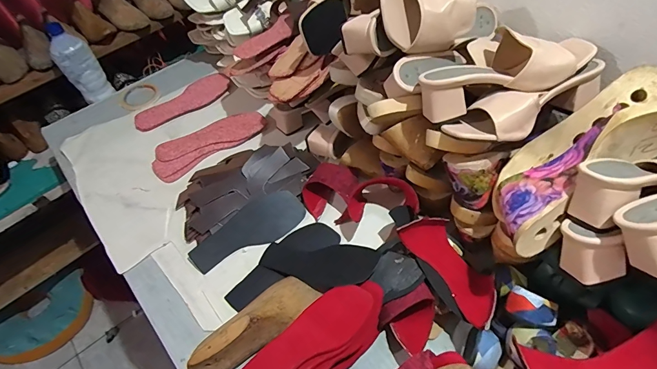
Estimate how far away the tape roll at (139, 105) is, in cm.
93.8
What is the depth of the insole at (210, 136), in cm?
82.0
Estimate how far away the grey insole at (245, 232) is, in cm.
66.3
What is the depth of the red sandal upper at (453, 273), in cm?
53.5
